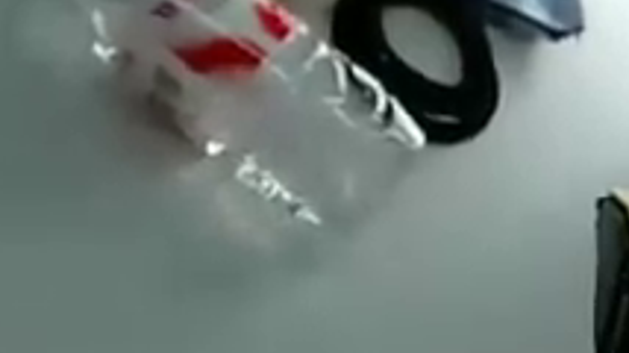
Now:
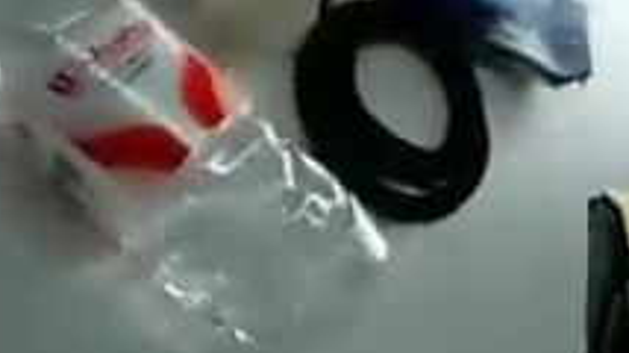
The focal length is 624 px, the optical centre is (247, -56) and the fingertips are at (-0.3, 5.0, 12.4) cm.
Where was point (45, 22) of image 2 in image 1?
out of view
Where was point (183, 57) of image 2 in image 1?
out of view
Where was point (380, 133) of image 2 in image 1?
[406, 71]
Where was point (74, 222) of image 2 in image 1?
[166, 137]
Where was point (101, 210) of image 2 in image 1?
[192, 120]
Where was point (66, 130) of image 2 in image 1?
[171, 47]
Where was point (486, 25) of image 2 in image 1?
out of view
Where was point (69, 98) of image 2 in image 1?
[171, 23]
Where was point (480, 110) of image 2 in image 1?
[490, 59]
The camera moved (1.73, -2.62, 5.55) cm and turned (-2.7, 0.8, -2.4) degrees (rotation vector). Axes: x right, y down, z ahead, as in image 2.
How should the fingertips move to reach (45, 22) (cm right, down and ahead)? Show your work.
Match in image 1: out of view, so can't triangulate
Depth ~ 17.6 cm
Right of the camera ~ -6.0 cm
Down from the camera ~ 2.3 cm
Offset = (right, down, depth) - fingertips = (-6.0, 2.3, 17.6) - (-0.3, 5.0, 12.4) = (-5.7, -2.7, 5.2) cm
Between the fingers? no
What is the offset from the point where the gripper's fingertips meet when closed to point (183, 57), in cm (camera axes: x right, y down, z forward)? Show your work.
Match in image 1: out of view, so can't triangulate
Depth ~ 18.0 cm
Right of the camera = (x - centre x) * depth / focal length = (183 - 247) * 18.0 / 624 = -1.8 cm
Down from the camera = (y - centre y) * depth / focal length = (57 - (-56)) * 18.0 / 624 = 3.3 cm
Offset = (right, down, depth) - fingertips = (-1.8, 3.3, 18.0) - (-0.3, 5.0, 12.4) = (-1.5, -1.7, 5.6) cm
Between the fingers? no
